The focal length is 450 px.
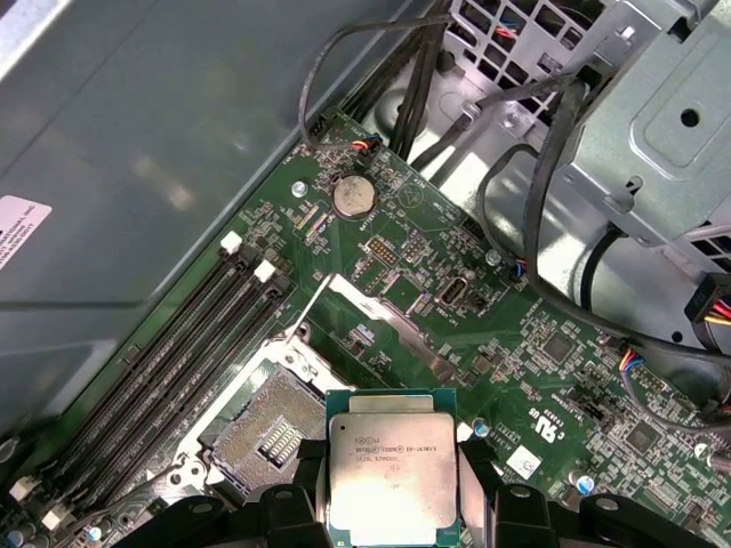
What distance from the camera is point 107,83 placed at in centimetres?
10.5

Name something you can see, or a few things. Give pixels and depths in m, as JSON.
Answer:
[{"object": "cpu cover", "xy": [409, 330], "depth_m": 0.219}, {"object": "green board", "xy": [501, 343], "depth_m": 0.218}]

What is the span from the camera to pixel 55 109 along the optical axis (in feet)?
0.322

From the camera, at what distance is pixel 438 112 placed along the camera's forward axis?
0.241m

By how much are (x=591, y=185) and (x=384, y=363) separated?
0.121m

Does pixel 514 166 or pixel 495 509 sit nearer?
pixel 495 509

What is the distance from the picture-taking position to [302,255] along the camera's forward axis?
222 millimetres

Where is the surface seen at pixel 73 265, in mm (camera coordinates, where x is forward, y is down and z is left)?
(148, -5, 96)

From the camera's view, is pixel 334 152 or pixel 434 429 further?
pixel 334 152

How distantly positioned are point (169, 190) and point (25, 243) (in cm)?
5.2

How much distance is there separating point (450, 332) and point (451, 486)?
0.084 metres

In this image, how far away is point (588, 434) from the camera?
21.5 centimetres

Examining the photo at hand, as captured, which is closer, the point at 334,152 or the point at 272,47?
the point at 272,47

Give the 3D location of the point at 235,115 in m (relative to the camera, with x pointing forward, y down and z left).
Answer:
(0.164, -0.060, 0.047)

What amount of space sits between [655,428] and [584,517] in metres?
0.146

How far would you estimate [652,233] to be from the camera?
0.139m

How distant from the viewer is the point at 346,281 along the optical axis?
0.724 feet

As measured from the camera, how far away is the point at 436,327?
21.9 cm
